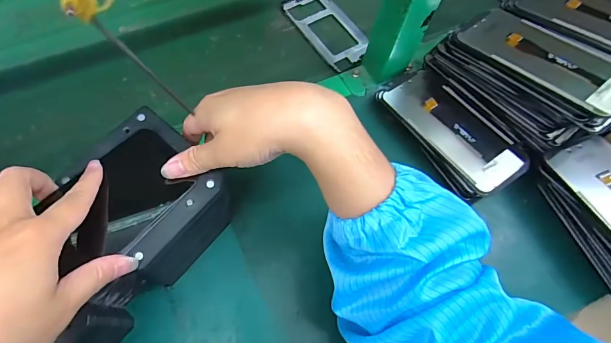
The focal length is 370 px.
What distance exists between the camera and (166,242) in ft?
0.93

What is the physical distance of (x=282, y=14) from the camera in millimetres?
547

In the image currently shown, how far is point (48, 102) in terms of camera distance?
0.44 meters

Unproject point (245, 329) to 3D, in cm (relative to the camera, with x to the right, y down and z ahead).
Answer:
(-6.0, 15.0, 35.7)

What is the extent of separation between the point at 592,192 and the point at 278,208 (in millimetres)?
304

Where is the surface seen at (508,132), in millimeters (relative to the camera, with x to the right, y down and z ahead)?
(225, -46, 443)

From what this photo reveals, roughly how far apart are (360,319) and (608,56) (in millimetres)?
353

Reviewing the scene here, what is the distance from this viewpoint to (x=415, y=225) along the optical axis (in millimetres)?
261

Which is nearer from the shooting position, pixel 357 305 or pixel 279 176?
pixel 357 305

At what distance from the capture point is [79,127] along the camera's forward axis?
443 millimetres

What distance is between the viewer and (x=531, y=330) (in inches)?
11.36

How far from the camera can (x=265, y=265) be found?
382 millimetres

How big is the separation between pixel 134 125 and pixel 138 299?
17.2 cm

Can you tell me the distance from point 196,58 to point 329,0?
8.96 inches

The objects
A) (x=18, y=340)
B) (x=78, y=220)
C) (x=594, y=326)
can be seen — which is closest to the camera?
(x=18, y=340)

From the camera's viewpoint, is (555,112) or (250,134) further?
(555,112)

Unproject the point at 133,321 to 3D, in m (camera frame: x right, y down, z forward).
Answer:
(-0.167, 0.144, 0.346)

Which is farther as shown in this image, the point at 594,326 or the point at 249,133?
the point at 594,326

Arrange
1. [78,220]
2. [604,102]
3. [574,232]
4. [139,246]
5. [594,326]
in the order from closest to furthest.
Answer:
[78,220] → [139,246] → [604,102] → [574,232] → [594,326]

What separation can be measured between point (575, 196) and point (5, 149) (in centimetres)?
63.3

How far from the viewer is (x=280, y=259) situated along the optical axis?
1.269 ft

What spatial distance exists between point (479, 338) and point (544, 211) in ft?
0.76

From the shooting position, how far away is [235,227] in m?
0.40
